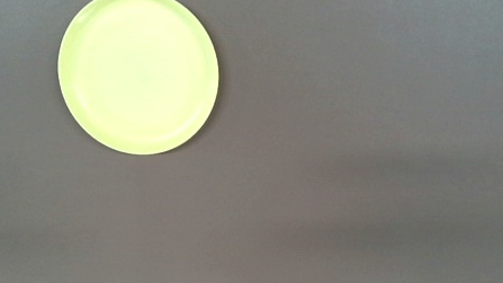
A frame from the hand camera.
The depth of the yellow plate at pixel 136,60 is 508 millimeters.
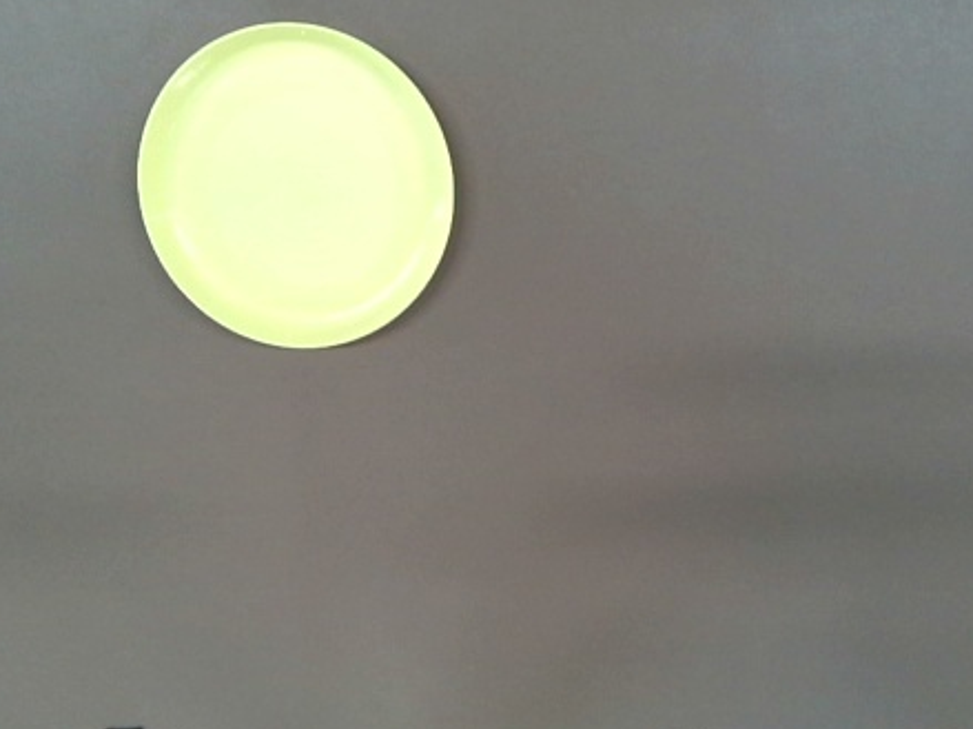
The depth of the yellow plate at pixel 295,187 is 513 millimeters.
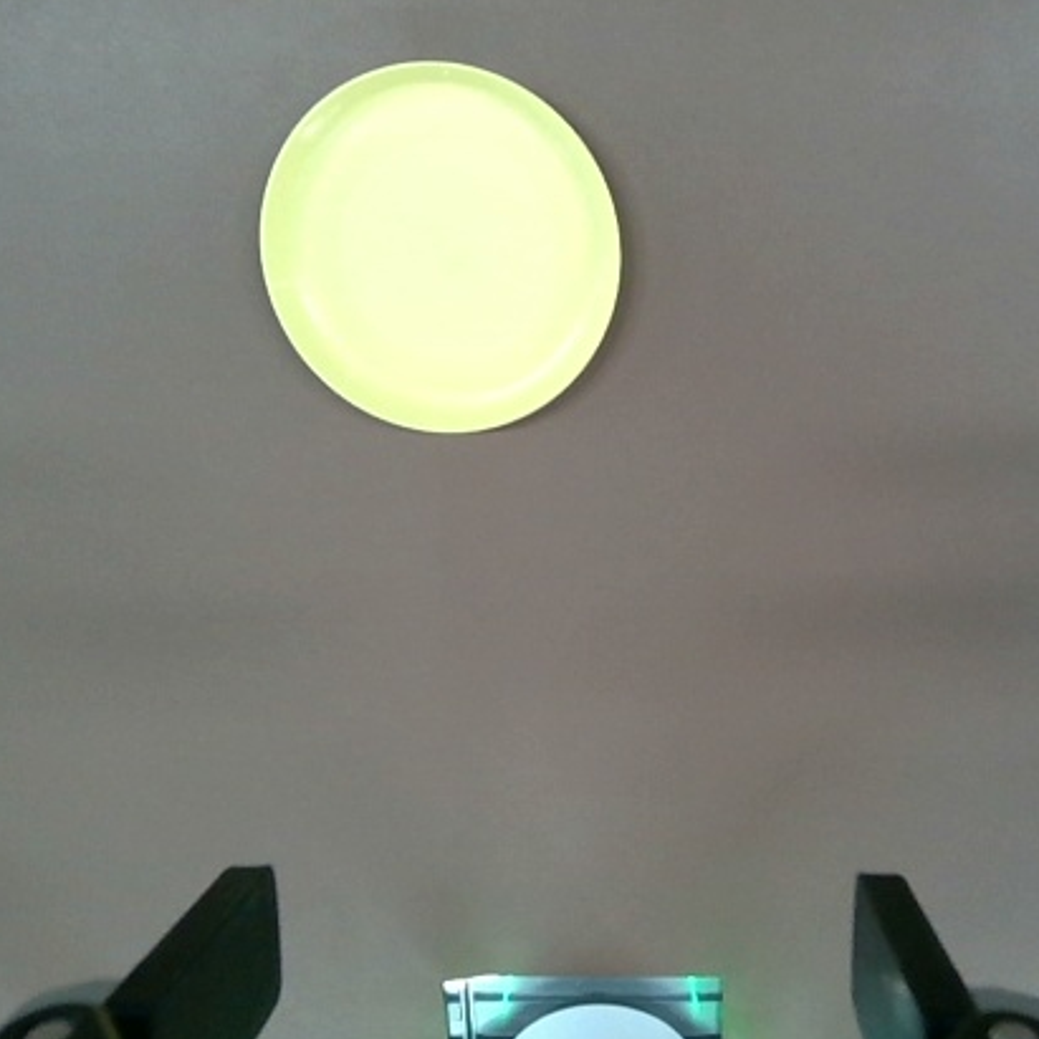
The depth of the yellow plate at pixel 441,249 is 513 millimeters.
